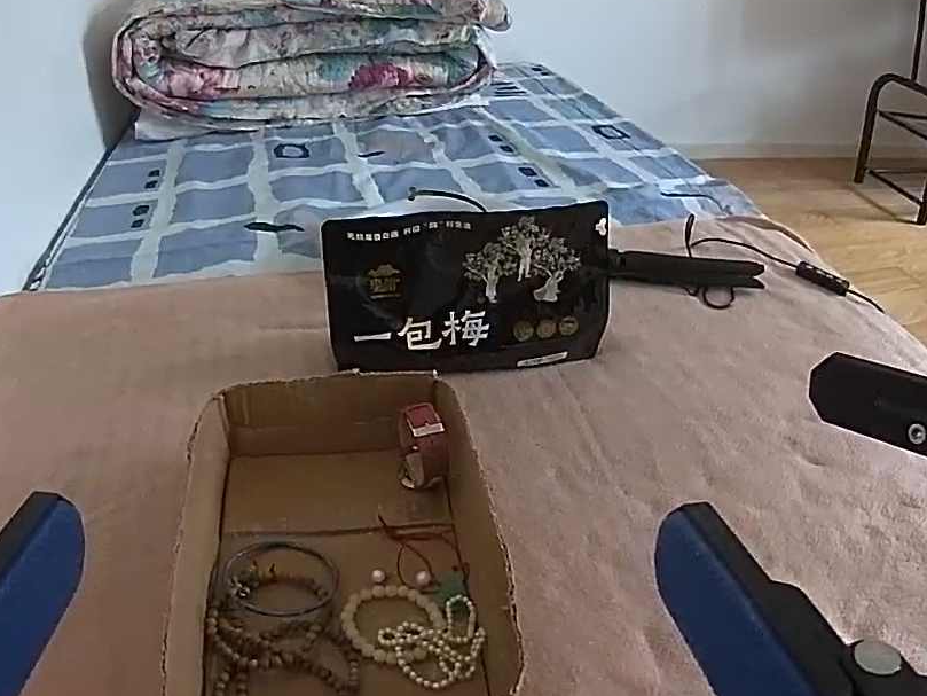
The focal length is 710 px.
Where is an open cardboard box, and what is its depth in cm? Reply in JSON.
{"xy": [188, 545], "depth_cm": 38.1}
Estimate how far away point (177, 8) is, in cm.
113.0
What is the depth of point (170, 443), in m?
0.531
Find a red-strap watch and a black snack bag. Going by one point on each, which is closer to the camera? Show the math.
Red-strap watch: at (425, 446), depth ≈ 44.2 cm
Black snack bag: at (468, 304), depth ≈ 57.1 cm
Compare the depths: 44.2 < 57.1
Closer to the camera: red-strap watch
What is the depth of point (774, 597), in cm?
7.4
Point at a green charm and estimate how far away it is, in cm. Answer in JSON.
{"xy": [453, 580], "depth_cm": 40.6}
